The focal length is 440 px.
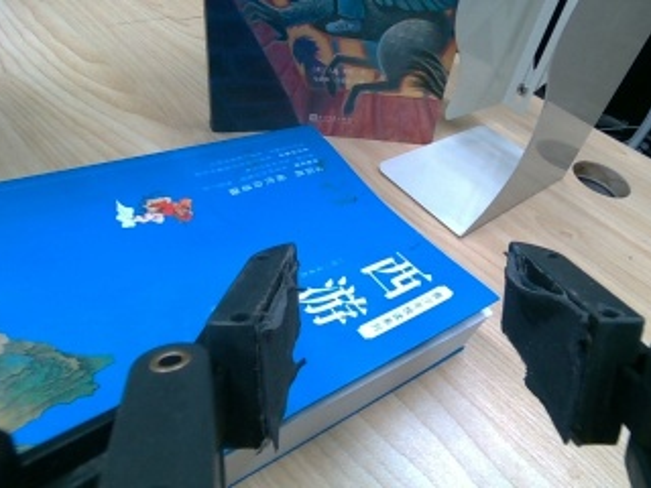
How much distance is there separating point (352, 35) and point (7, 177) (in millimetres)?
223

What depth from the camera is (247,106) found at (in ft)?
1.021

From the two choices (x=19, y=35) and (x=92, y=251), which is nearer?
(x=92, y=251)

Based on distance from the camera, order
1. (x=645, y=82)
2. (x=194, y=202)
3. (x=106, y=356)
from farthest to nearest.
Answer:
(x=645, y=82) → (x=194, y=202) → (x=106, y=356)

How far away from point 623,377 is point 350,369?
0.104 metres

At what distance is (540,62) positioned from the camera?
0.334 meters

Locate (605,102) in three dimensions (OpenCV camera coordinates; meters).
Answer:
(0.194, -0.098, 0.289)

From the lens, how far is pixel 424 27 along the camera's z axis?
0.985 feet

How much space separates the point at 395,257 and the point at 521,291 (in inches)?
4.82

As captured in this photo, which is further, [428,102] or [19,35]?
[19,35]

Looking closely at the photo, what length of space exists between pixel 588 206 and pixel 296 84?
0.235m

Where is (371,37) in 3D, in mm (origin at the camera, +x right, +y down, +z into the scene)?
(31, -139, 295)

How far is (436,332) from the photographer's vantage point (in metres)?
0.171

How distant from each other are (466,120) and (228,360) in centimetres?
36.7

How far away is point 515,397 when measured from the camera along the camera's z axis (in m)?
0.204

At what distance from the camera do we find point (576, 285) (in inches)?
3.01

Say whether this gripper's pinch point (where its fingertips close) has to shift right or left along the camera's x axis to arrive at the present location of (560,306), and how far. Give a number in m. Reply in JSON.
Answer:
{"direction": "right", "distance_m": 0.022}

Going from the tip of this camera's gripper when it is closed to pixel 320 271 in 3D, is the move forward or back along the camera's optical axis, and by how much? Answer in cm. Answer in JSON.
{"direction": "forward", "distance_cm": 8.8}

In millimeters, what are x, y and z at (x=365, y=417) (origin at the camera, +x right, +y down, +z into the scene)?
(17, 75, 190)

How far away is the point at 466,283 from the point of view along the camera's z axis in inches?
7.55

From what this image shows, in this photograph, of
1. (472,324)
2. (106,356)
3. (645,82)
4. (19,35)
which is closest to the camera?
(106,356)

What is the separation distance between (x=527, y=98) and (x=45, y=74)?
1.225ft

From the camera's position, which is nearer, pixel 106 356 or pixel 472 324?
pixel 106 356

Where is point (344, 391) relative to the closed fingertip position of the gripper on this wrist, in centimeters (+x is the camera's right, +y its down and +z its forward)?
(-1.2, 4.6, 4.7)

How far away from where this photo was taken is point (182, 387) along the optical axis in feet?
0.208

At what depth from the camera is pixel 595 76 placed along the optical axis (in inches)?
9.63

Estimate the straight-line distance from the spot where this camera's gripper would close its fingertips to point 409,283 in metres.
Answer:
0.085
